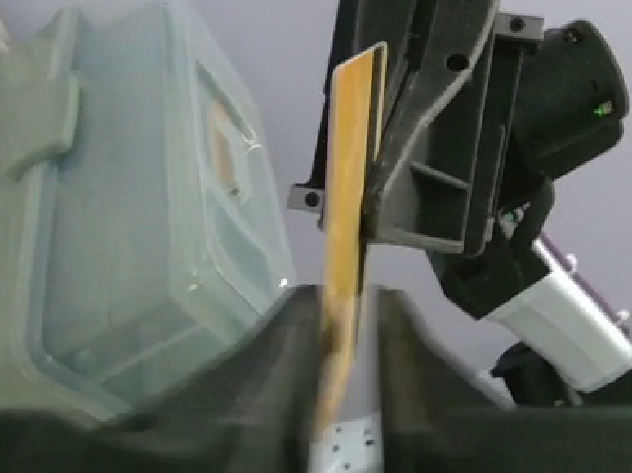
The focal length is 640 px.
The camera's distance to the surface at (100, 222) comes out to 43.4 cm.
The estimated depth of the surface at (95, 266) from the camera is 41.0 cm.
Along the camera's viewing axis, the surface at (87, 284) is 40.2 cm out.
